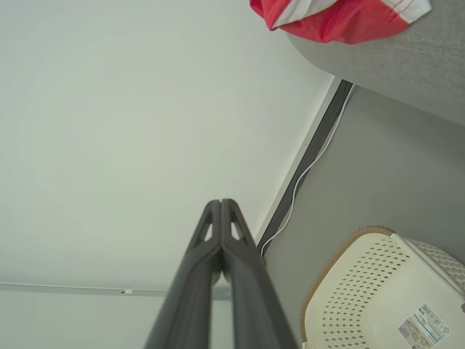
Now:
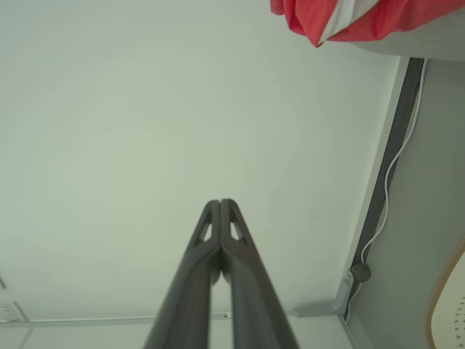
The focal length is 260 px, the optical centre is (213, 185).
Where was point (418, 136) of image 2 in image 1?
[329, 153]
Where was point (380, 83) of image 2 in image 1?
[310, 99]
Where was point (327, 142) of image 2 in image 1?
[255, 140]
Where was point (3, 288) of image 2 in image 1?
out of view
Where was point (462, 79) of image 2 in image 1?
[373, 112]
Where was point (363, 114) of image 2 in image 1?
[291, 122]
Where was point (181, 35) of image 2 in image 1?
out of view
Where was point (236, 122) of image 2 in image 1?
[175, 97]
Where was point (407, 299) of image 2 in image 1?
[291, 292]
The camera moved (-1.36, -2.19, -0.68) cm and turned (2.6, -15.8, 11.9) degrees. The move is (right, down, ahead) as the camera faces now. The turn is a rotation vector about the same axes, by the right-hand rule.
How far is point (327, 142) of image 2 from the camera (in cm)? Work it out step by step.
Match in image 1: (255, 140)
Lens distortion: small
Corrected for the turn = (255, 140) rotated by (-2.6, 15.8, -11.9) degrees = (323, 133)
Parallax in y = 133 - 142 = -9 px, too small to triangulate
Depth by eye ~ 64.0 cm
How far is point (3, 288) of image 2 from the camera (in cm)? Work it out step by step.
Match in image 1: out of view, so can't triangulate
Depth by eye ~ 81.8 cm
